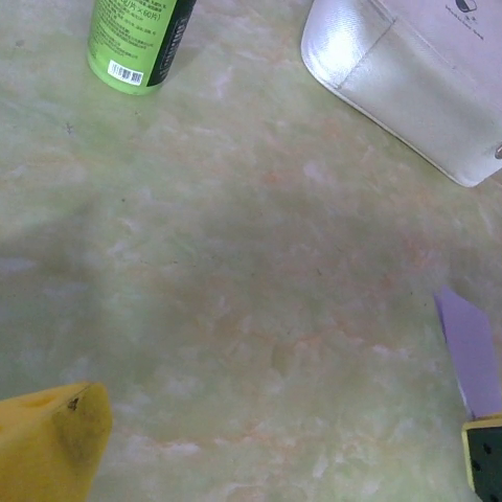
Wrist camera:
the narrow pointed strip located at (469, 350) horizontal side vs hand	right
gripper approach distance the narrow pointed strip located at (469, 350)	20 centimeters
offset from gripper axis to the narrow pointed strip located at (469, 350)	right 13 centimeters / down 18 centimeters
